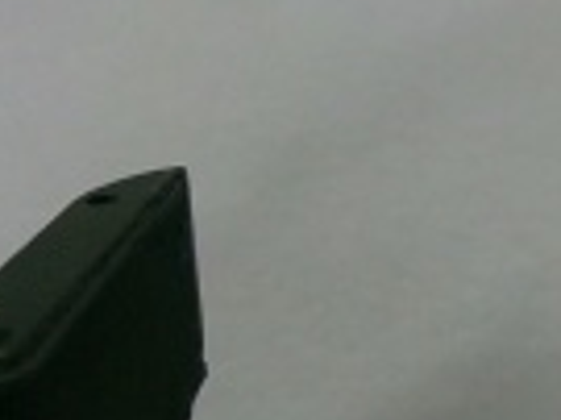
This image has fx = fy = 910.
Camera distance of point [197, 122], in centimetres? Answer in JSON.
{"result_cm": 17.2}
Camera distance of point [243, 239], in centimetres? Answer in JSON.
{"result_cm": 15.9}
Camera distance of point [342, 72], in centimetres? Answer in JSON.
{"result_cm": 17.0}
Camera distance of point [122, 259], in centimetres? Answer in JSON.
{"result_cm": 8.4}
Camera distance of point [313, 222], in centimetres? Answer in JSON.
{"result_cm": 15.7}
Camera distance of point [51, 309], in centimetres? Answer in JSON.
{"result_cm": 7.5}
